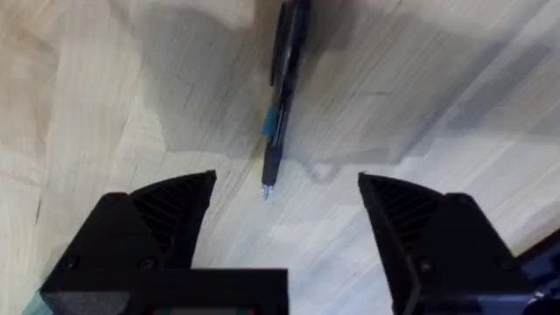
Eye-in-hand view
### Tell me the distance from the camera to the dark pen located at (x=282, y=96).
The distance between the lens and the dark pen located at (x=282, y=96) is 7.7in.

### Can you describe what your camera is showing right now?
I see a dark pen with a blue band lying on a pale wooden surface, with my two black gripper fingers at the bottom of the view and shadows across the wood.

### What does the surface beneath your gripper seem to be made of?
It seems to be made of light-coloured wood.

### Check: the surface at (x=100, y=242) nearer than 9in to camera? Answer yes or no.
Yes.

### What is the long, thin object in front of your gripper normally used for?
It's normally used for writing or drawing.

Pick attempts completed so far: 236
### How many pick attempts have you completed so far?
236 pick attempts.

